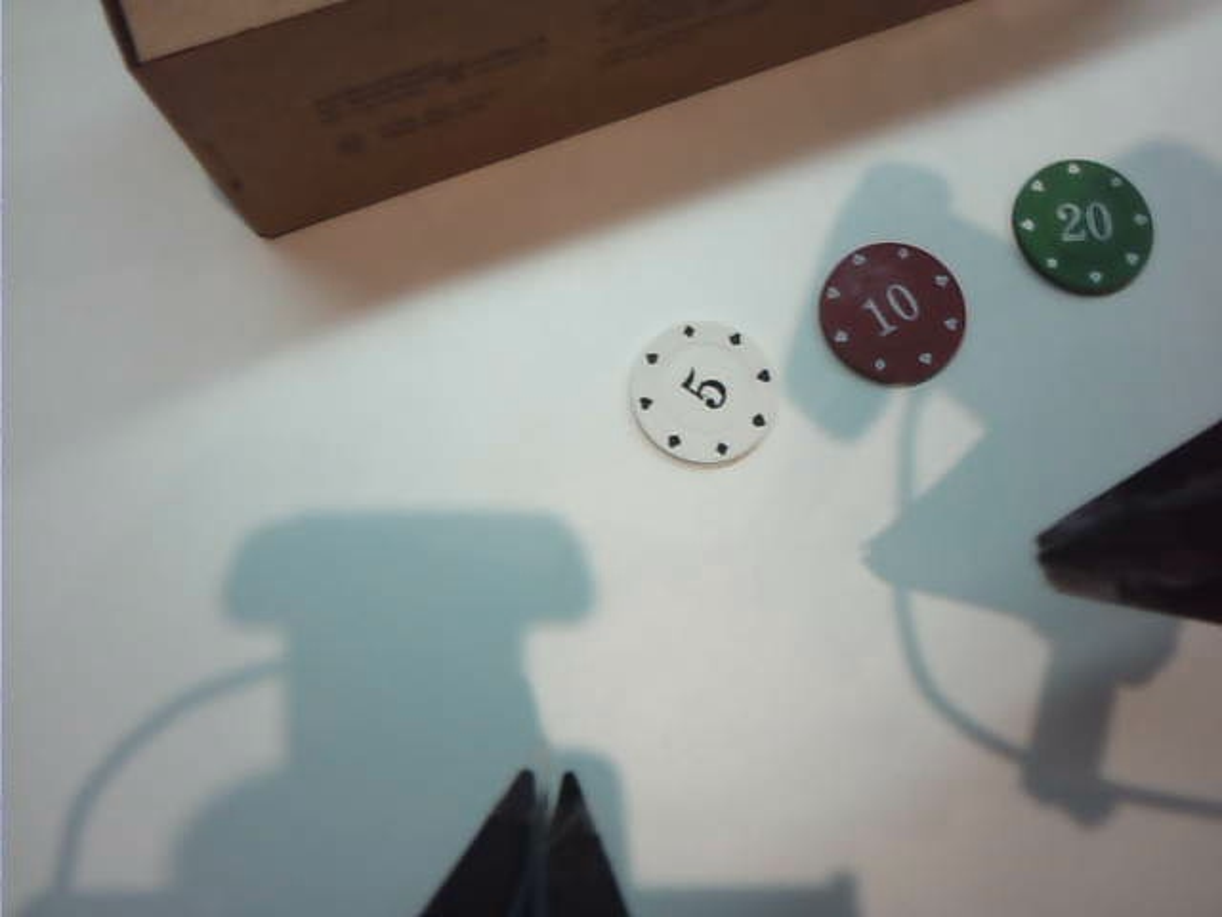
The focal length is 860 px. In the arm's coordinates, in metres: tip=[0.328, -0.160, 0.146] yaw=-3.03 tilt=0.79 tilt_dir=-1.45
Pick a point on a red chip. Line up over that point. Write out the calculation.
Red chip: at (892, 310)
Where the gripper would land: (587, 755)
Offset right in the picture ~ 0.078 m
Offset up in the picture ~ 0.116 m
Picture right, in the arm's axes = (cos(yaw), sin(yaw)) = (cos(-3.03), sin(-3.03)) = (-0.994, -0.111)
Picture up, in the arm's axes = (-sin(yaw), cos(yaw)) = (0.111, -0.994)
Move = offset right * picture right + offset up * picture up = 0.078 * (-0.994, -0.111) + 0.116 * (0.111, -0.994) = (-0.065, -0.124) m
New position = tip + move = (0.328, -0.160) + (-0.065, -0.124) = (0.263, -0.284) m
Length of the move = sqrt((-0.065)**2 + (-0.124)**2) = 0.140 m
Lined up to begin with (within 0.02 m)? 0.140 >= 0.02, so no
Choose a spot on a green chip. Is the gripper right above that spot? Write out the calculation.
Green chip: at (1083, 224)
Where the gripper would land: (587, 755)
Offset right in the picture ~ 0.133 m
Offset up in the picture ~ 0.143 m
Picture right, in the arm's axes = (cos(yaw), sin(yaw)) = (cos(-3.03), sin(-3.03)) = (-0.994, -0.111)
Picture up, in the arm's axes = (-sin(yaw), cos(yaw)) = (0.111, -0.994)
Move = offset right * picture right + offset up * picture up = 0.133 * (-0.994, -0.111) + 0.143 * (0.111, -0.994) = (-0.116, -0.157) m
New position = tip + move = (0.328, -0.160) + (-0.116, -0.157) = (0.212, -0.317) m
Length of the move = sqrt((-0.116)**2 + (-0.157)**2) = 0.195 m
Lined up (within 0.02 m)? 0.195 >= 0.02, so no
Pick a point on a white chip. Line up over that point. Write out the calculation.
White chip: at (701, 381)
Where the gripper would land: (587, 755)
Offset right in the picture ~ 0.027 m
Offset up in the picture ~ 0.095 m
Picture right, in the arm's axes = (cos(yaw), sin(yaw)) = (cos(-3.03), sin(-3.03)) = (-0.994, -0.111)
Picture up, in the arm's axes = (-sin(yaw), cos(yaw)) = (0.111, -0.994)
Move = offset right * picture right + offset up * picture up = 0.027 * (-0.994, -0.111) + 0.095 * (0.111, -0.994) = (-0.016, -0.097) m
New position = tip + move = (0.328, -0.160) + (-0.016, -0.097) = (0.312, -0.257) m
Length of the move = sqrt((-0.016)**2 + (-0.097)**2) = 0.098 m
Lined up to begin with (within 0.02 m)? 0.098 >= 0.02, so no
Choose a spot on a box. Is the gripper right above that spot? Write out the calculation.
Box: at (319, 109)
Where the gripper would land: (587, 755)
Offset right in the picture ~ -0.065 m
Offset up in the picture ~ 0.141 m
Picture right, in the arm's axes = (cos(yaw), sin(yaw)) = (cos(-3.03), sin(-3.03)) = (-0.994, -0.111)
Picture up, in the arm's axes = (-sin(yaw), cos(yaw)) = (0.111, -0.994)
Move = offset right * picture right + offset up * picture up = -0.065 * (-0.994, -0.111) + 0.141 * (0.111, -0.994) = (0.080, -0.133) m
New position = tip + move = (0.328, -0.160) + (0.080, -0.133) = (0.408, -0.293) m
Length of the move = sqrt(0.080**2 + (-0.133)**2) = 0.155 m
Lined up (within 0.02 m)? 0.155 >= 0.02, so no
